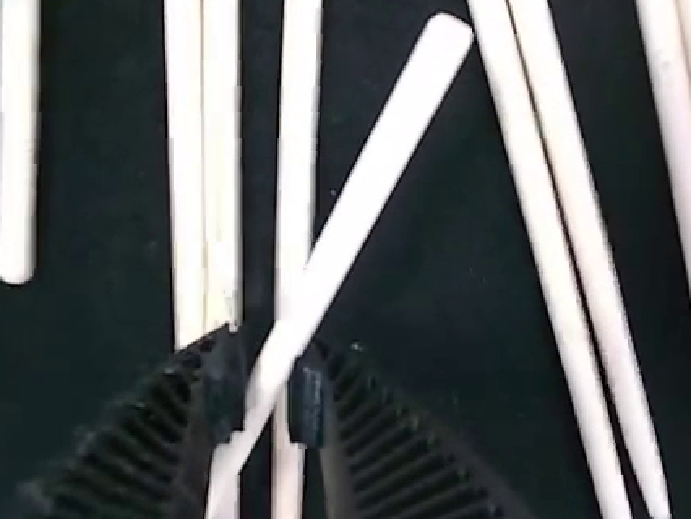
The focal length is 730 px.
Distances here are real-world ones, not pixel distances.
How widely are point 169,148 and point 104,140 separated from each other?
11mm

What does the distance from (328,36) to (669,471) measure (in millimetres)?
117

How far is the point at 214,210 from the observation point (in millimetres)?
130

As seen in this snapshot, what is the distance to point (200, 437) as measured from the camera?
0.108m

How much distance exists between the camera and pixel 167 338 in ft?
0.461

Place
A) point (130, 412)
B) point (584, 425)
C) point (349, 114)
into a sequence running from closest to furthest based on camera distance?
point (130, 412), point (349, 114), point (584, 425)

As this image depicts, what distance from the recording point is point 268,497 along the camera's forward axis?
155 millimetres

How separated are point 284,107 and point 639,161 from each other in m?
0.065

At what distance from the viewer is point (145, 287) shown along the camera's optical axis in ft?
0.447

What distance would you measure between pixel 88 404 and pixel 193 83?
0.221ft

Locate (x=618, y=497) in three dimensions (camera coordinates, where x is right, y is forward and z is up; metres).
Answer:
(0.058, 0.160, -0.051)

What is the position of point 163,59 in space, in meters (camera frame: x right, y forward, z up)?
(-0.030, 0.121, 0.033)

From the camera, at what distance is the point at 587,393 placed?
150mm

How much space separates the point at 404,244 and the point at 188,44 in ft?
0.170

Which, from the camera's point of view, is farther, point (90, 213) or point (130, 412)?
point (90, 213)

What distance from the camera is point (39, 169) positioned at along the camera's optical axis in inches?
4.98

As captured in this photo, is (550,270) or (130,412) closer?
(130,412)

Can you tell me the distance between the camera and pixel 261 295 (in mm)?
139

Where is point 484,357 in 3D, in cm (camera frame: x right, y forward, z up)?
(2.8, 14.8, -2.0)

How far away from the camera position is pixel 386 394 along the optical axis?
11.2 cm

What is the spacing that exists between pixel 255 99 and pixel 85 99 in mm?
29

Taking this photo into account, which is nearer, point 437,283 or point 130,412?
point 130,412

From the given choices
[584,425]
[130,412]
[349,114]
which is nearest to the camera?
[130,412]
